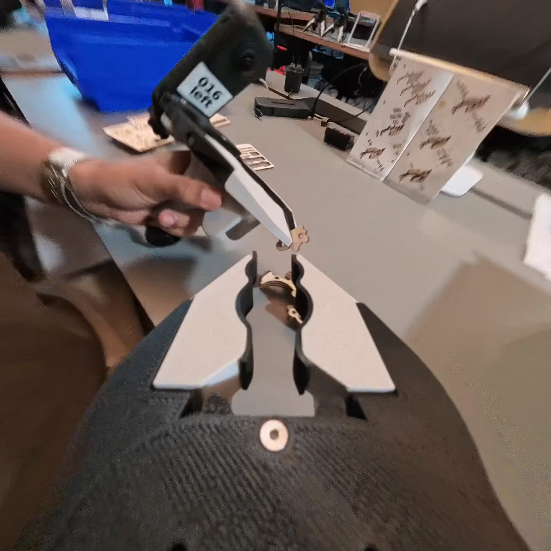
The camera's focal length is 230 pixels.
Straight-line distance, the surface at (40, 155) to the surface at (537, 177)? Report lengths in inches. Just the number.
149.6
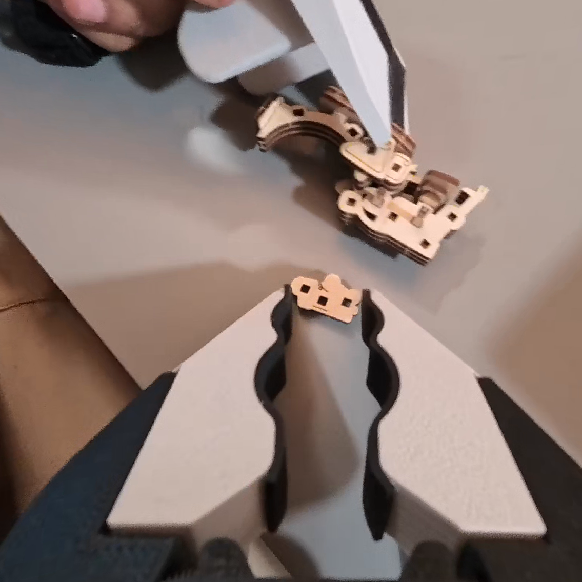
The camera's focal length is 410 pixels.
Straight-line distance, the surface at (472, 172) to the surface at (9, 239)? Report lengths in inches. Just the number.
9.4
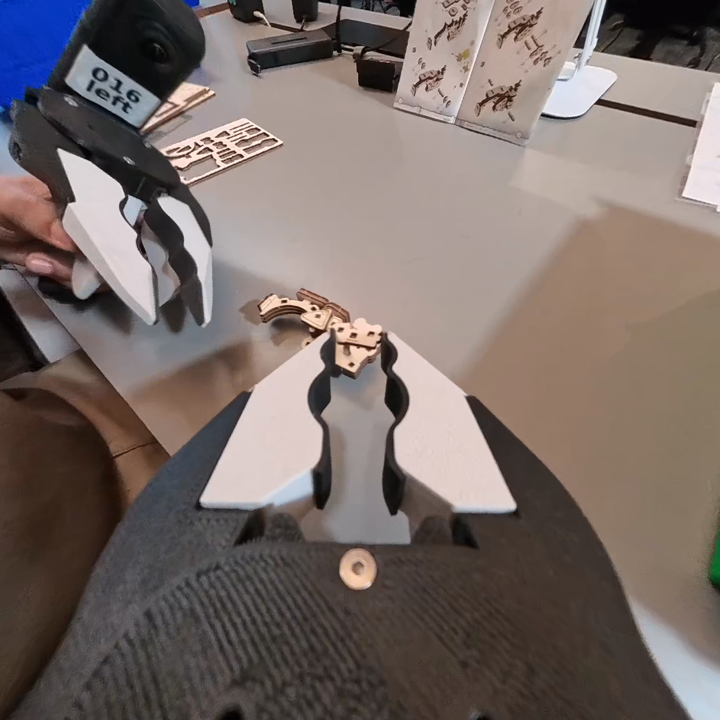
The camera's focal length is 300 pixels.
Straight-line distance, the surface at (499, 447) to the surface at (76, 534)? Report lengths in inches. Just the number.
9.5
